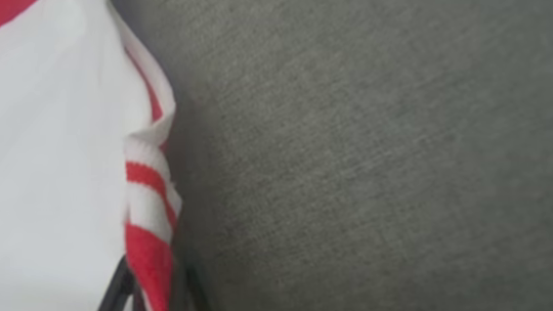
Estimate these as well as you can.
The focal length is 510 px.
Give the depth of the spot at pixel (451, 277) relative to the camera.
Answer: Estimated at 105 mm.
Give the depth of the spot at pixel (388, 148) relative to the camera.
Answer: Estimated at 109 mm.
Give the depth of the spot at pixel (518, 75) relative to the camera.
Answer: Estimated at 102 mm.
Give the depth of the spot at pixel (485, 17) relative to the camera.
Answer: Estimated at 105 mm.
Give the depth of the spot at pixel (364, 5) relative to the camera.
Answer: Estimated at 112 mm.
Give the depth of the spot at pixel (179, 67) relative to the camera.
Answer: Estimated at 126 mm.
